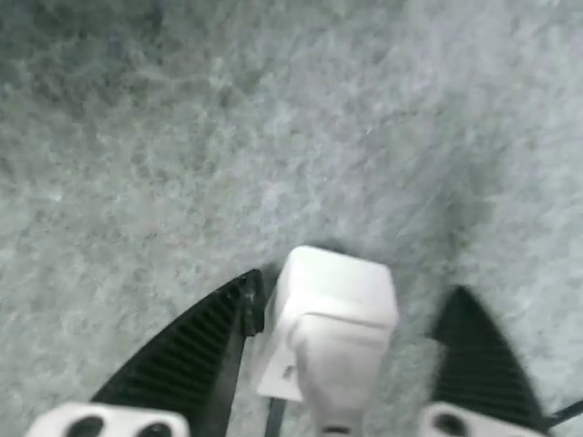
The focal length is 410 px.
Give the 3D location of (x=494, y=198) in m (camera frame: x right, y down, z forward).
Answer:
(0.061, -0.006, 0.131)

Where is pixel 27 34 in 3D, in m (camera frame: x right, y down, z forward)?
(-0.067, -0.046, 0.101)

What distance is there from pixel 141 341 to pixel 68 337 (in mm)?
22

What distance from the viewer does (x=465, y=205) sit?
13.1 cm

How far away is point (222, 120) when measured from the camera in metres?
0.11

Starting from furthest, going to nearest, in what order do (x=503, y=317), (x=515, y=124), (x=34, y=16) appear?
(x=503, y=317) → (x=515, y=124) → (x=34, y=16)

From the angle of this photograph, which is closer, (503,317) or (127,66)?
(127,66)

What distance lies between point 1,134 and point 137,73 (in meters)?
0.04

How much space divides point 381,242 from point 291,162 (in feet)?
0.13

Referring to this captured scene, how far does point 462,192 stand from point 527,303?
0.172 ft

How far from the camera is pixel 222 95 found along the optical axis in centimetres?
11.1

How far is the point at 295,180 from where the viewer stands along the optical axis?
4.79 inches

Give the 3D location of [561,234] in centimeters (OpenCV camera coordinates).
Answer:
(8.8, 0.5, 13.9)

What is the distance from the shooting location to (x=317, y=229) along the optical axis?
0.421ft

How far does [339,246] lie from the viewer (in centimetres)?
13.1

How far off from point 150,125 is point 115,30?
2.4 centimetres

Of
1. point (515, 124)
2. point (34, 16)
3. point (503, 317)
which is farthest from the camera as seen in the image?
point (503, 317)

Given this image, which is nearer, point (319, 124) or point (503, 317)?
point (319, 124)

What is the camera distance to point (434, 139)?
0.400 ft

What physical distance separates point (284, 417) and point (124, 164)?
0.11 metres

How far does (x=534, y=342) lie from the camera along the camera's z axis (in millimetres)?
154

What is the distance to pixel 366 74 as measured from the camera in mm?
113
